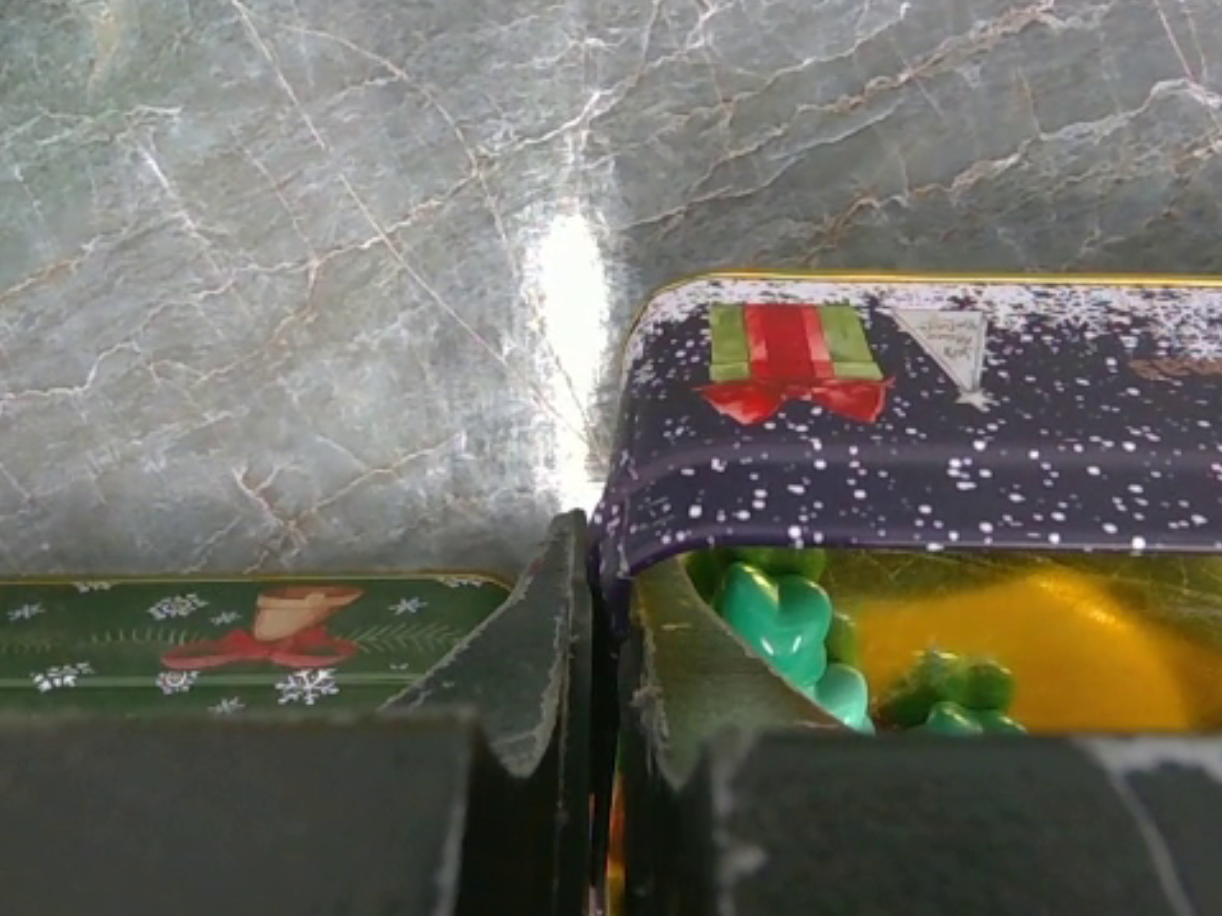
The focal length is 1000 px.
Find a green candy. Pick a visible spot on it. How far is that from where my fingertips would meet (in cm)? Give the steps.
Where the fingertips would meet: pixel (613, 540), depth ≈ 14.9 cm
Green candy: pixel (776, 613), depth ≈ 15.9 cm
Forward = object depth - fingertip depth = 15.9 - 14.9 = 1.0 cm
Right of the fingertips ≈ 2.6 cm
Down from the fingertips ≈ 1.3 cm
Total distance = √(forward² + right² + down²) = √(1.0² + 2.6² + 1.3²) = 3.1 cm
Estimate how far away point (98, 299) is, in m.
0.20
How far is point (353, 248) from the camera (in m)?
0.19
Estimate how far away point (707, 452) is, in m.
0.10
